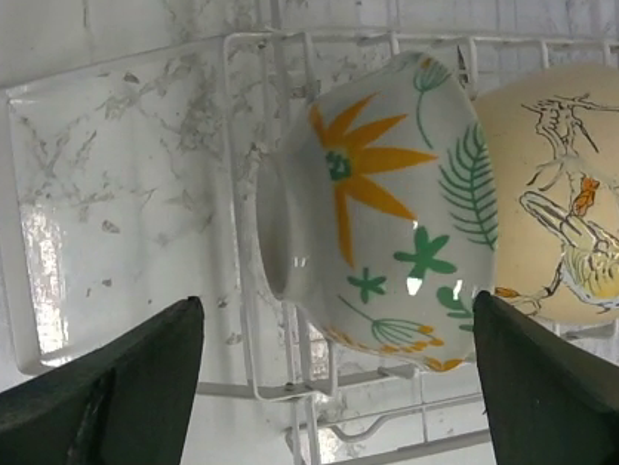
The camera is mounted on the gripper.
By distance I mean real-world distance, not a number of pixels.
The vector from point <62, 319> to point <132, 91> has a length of 14.3 cm.
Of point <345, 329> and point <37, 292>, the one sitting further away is point <37, 292>.
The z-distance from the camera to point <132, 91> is 35.5 cm.
